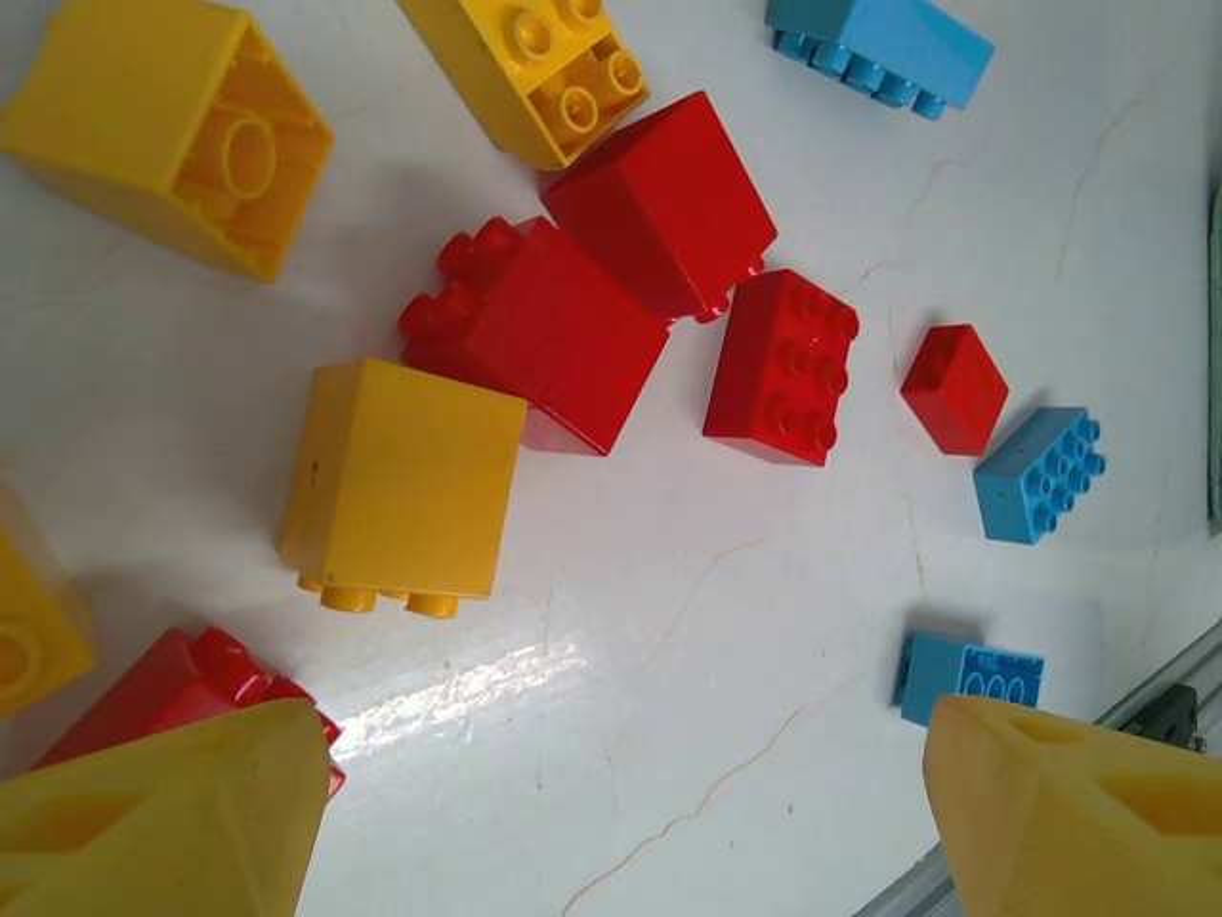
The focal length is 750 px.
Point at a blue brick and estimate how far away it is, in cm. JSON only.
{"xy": [1033, 482], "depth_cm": 28.5}
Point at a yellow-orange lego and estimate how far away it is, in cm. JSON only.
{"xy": [409, 453], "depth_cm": 12.9}
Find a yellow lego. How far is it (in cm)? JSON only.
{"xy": [159, 113], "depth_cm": 10.8}
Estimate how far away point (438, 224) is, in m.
0.163
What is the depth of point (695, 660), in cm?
21.5
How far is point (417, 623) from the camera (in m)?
0.164
